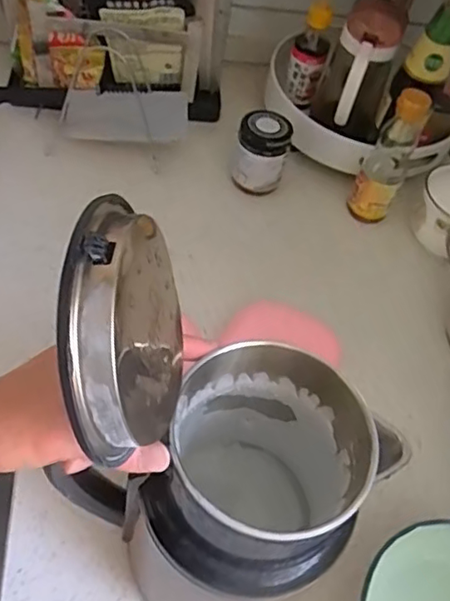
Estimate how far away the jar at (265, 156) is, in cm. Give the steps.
Edge pixels: (271, 110), (250, 193)
Actual size ≈ 10.9 cm
Size in pixels = √((271 − 250)² + (193 − 110)²) = 86 px
Focal length ≈ 580 px
Depth = focal length × actual size / size in pixels = 580 × 10.9 / 86 = 73.5 cm
